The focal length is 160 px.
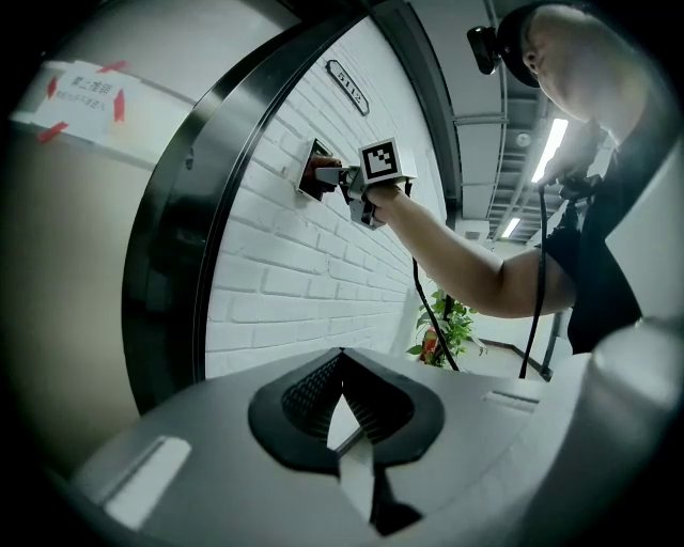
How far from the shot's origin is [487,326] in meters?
2.78

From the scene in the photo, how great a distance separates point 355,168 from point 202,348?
0.43m

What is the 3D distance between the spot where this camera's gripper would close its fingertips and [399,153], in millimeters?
266

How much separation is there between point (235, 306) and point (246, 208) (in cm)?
19.0

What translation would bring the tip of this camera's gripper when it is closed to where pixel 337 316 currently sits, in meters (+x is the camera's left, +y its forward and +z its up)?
(0.026, 0.434, -0.101)

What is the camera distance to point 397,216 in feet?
0.89

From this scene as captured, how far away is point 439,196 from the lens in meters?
2.12

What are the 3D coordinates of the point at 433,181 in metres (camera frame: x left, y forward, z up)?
(-1.177, 1.768, 1.184)

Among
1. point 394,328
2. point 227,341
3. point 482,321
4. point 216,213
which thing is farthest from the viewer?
point 482,321

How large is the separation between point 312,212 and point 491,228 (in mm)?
4539

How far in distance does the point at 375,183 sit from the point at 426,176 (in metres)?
1.68

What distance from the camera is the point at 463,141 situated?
139.7cm

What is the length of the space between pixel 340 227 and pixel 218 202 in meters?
0.34

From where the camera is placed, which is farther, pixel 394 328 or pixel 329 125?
pixel 394 328

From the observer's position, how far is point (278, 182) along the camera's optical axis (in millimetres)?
311

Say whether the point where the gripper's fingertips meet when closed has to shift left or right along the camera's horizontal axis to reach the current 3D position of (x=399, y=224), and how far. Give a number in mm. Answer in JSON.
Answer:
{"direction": "right", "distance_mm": 95}

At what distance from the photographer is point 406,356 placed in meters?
1.57

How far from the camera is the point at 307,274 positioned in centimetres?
41.5

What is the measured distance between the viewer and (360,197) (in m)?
0.27

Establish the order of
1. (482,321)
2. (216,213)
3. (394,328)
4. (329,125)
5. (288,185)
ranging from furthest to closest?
(482,321)
(394,328)
(329,125)
(288,185)
(216,213)

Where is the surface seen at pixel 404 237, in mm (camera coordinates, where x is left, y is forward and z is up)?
(-114, 282, 63)

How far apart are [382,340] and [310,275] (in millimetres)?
728

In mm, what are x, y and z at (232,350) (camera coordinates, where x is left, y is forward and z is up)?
(229, 278, -164)

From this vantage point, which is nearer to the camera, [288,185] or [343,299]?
[288,185]

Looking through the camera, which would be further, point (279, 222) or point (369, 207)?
point (279, 222)

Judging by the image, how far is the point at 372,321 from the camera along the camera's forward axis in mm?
774

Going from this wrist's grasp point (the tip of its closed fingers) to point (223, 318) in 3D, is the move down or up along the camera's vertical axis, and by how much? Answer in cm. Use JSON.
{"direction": "down", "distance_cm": 3.7}
